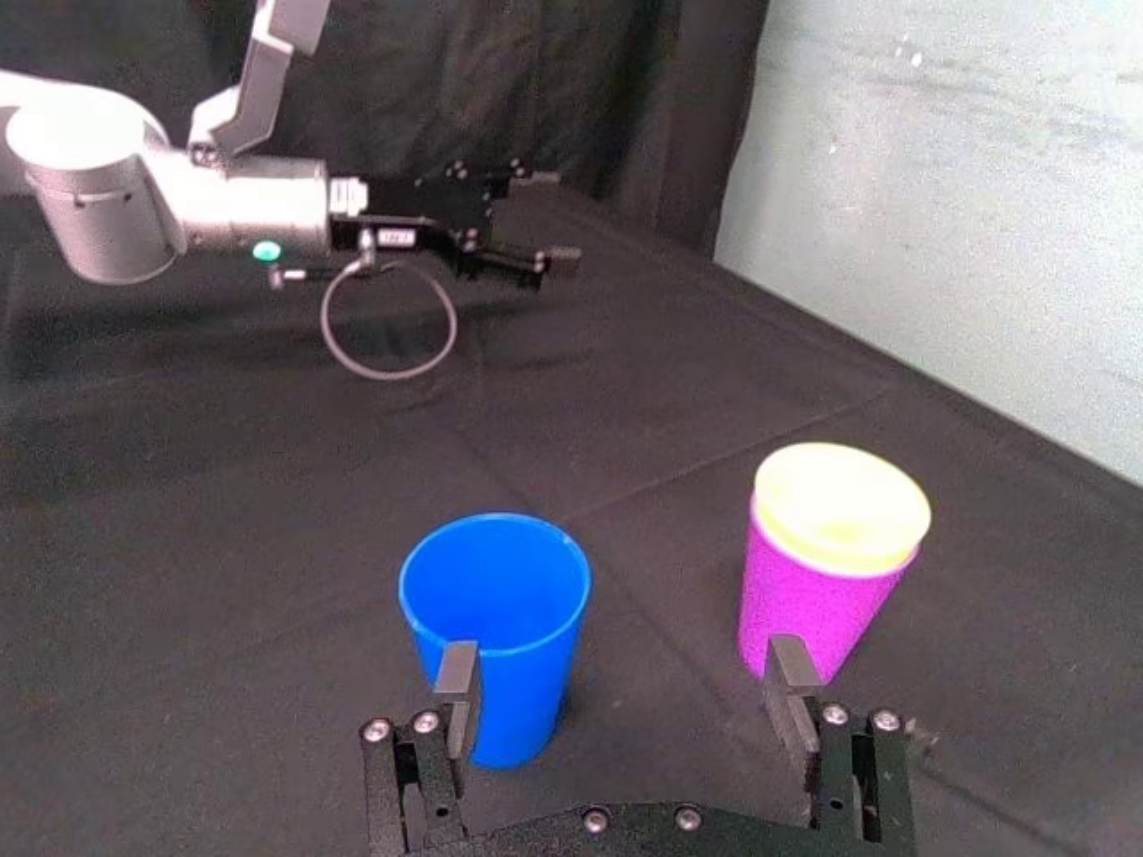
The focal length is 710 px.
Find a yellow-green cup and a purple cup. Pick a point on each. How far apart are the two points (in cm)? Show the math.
Yellow-green cup: pixel (840, 506), depth ~ 26.5 cm
Purple cup: pixel (820, 607), depth ~ 26.0 cm
Gap across the image ~ 3.8 cm
Depth gap = 26.5 - 26.0 = 0.5 cm
Straight-line distance = sqrt(gap across the image**2 + depth gap**2) = sqrt(3.8**2 + 0.5**2) = 3.8 cm
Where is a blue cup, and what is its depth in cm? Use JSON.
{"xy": [497, 624], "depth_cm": 28.7}
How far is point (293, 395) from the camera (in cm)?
47.3
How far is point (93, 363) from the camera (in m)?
0.49
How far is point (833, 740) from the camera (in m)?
0.15
